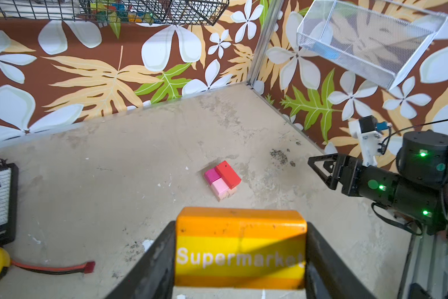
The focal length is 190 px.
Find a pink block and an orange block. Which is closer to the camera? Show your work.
Pink block: pixel (211, 175), depth ~ 44.6 cm
Orange block: pixel (238, 248), depth ~ 8.3 cm
Compare the depths: 8.3 < 44.6
Closer: orange block
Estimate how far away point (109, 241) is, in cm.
33.4
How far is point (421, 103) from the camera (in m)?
0.493
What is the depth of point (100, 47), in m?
0.437
